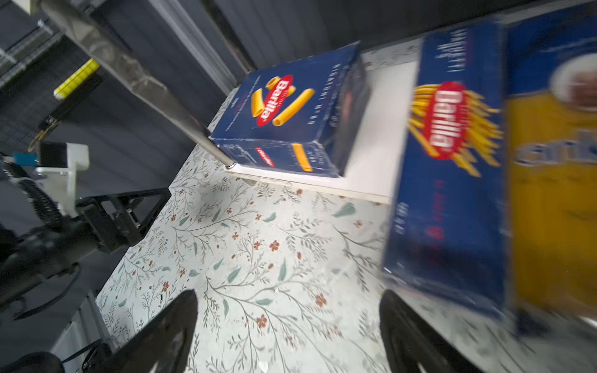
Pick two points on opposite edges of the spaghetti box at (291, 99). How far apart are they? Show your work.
Real size: about 15.0 cm
Opposite edges: (282, 170), (296, 60)
Size in the image = sqrt((296 - 282)^2 + (170 - 60)^2) = 111 px
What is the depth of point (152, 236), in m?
0.54
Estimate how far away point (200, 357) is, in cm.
29.8
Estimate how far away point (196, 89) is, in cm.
72.4
